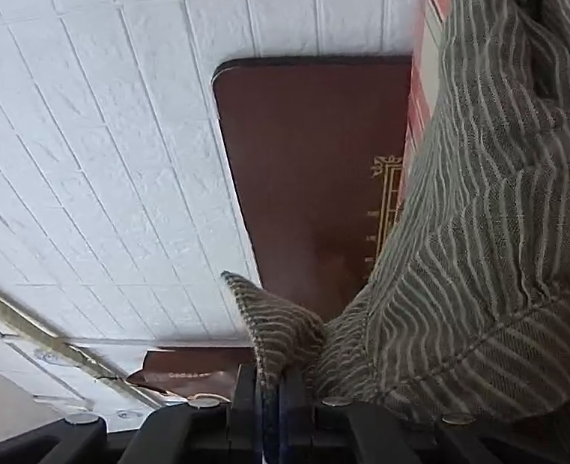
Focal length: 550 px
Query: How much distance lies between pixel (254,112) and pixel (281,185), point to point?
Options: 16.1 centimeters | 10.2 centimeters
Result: 16.1 centimeters
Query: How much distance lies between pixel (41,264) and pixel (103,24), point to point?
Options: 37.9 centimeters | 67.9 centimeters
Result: 67.9 centimeters
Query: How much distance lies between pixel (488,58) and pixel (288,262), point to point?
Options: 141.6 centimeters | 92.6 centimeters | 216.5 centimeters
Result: 92.6 centimeters
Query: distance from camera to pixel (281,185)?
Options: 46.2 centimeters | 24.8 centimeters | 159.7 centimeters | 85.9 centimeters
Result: 85.9 centimeters
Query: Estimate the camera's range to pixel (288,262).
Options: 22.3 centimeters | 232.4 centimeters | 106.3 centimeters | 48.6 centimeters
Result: 106.3 centimeters
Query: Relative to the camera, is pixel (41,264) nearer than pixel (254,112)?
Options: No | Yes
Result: No
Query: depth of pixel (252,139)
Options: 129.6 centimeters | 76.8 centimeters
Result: 76.8 centimeters
